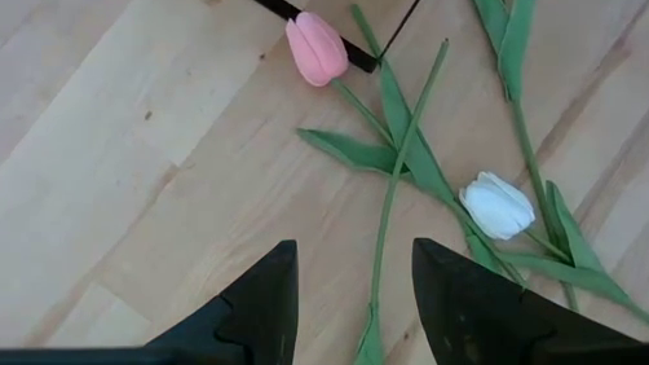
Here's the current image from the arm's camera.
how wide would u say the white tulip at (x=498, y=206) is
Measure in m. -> 0.042
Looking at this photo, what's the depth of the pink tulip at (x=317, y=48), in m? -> 0.255
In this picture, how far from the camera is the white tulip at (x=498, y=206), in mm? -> 260
